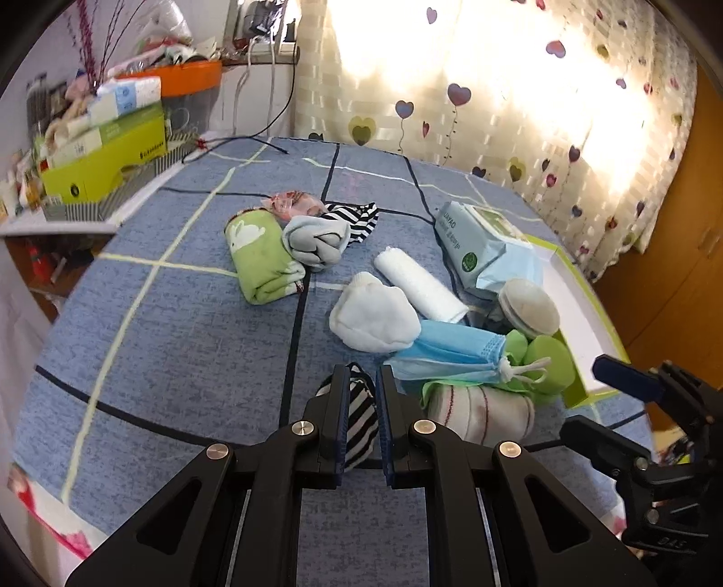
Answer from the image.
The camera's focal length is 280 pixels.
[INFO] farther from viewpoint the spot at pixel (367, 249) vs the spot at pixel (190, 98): The spot at pixel (190, 98).
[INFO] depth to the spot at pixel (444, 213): 35.8 centimetres.
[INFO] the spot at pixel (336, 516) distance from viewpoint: 13.5 centimetres.
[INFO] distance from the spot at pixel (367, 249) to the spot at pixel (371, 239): 2.3 centimetres.
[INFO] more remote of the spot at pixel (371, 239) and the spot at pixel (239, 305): The spot at pixel (371, 239).
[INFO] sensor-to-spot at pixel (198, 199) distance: 32.5 centimetres.
